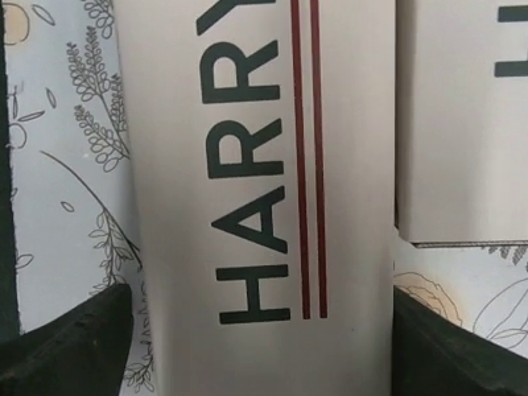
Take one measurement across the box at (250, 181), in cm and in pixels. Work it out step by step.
Real size ≈ 5.3 cm
Endpoints: (135, 181), (394, 181)
Size in the image = 394 - 135 = 259 px
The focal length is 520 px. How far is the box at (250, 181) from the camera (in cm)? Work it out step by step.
Distance = focal length * real size / size in the image = 520 * 5.3 / 259 = 10.6 cm
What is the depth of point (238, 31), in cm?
9.9
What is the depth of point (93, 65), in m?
0.139
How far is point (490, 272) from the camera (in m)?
0.152
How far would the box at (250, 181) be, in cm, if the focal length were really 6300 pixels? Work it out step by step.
Distance = focal length * real size / size in the image = 6300 * 5.3 / 259 = 128.9 cm
